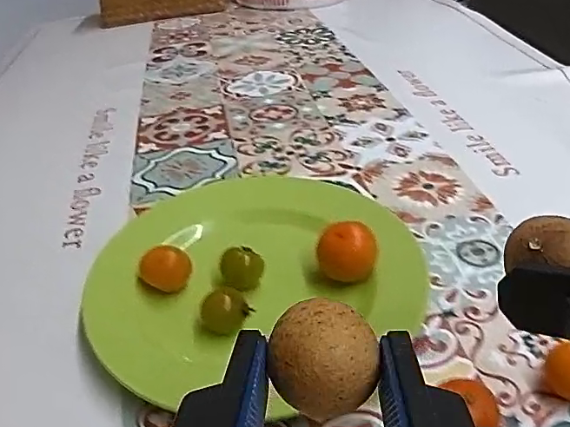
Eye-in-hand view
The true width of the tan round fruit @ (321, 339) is 2.3 cm.
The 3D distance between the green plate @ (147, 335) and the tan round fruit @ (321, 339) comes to 22.0 cm.
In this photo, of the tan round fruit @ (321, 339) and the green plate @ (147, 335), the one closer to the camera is the tan round fruit.
